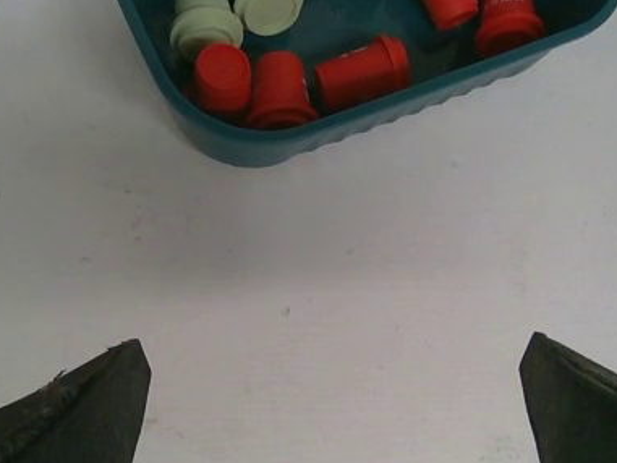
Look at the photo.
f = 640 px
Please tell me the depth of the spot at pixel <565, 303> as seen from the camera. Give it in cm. 33.9
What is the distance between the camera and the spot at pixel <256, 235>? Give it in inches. 12.5
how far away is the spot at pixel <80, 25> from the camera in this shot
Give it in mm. 330
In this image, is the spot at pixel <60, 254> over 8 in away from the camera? yes
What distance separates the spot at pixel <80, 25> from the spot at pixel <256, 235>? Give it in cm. 14.4
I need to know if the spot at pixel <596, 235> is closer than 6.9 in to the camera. no
